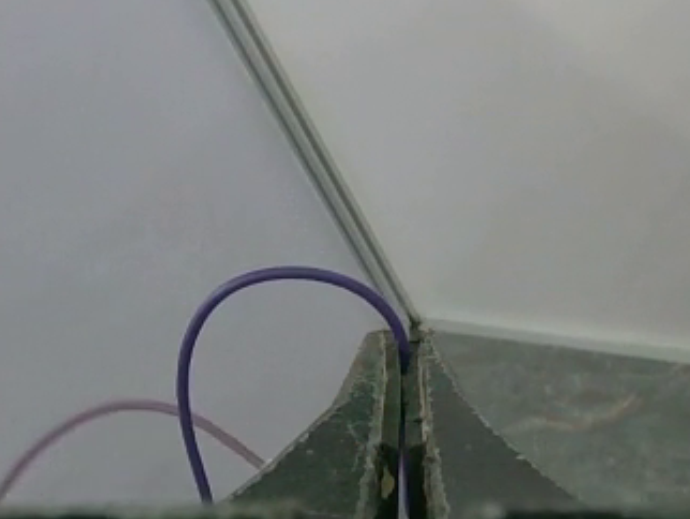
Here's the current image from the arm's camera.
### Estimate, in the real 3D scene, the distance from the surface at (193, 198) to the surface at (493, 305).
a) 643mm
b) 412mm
b) 412mm

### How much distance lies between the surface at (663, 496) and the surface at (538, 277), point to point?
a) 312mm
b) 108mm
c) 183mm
a) 312mm

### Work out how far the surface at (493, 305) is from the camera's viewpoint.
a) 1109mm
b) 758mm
a) 1109mm

